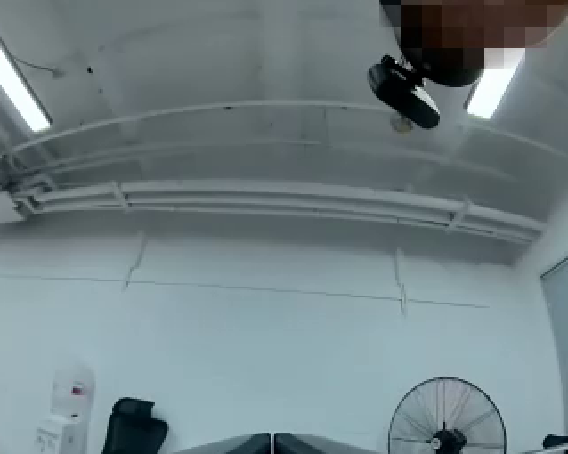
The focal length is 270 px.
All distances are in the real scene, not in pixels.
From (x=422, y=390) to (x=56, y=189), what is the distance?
13.149 feet

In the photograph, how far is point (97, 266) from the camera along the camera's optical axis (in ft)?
8.48

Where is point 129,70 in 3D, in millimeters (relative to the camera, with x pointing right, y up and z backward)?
(-1458, 1626, -2407)

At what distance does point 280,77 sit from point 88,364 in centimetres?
330.0

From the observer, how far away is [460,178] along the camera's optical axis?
290.0cm

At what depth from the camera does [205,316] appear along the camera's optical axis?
2233 millimetres

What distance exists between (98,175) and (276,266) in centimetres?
270.4

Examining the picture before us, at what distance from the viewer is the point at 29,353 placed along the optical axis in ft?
6.25

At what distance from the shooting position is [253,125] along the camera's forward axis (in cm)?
311.5

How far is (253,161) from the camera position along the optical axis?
3128 mm

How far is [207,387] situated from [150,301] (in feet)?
3.32

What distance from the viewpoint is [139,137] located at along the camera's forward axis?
307.0cm

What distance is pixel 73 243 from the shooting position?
110.48 inches

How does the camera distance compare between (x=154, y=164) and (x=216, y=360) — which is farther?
(x=154, y=164)

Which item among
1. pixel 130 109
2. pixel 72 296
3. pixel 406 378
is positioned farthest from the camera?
pixel 130 109

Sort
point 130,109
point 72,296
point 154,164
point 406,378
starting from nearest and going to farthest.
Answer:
1. point 406,378
2. point 72,296
3. point 130,109
4. point 154,164

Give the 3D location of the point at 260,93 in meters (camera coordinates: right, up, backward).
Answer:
(-0.222, 1.379, -2.782)

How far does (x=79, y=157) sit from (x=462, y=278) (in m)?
4.33

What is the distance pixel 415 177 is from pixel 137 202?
2954 millimetres

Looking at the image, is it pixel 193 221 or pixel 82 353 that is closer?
pixel 82 353

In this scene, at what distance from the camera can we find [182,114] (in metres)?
2.96

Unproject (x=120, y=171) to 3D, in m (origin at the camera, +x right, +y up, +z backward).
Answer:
(-2.081, 0.808, -3.258)

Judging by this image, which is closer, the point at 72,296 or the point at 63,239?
the point at 72,296
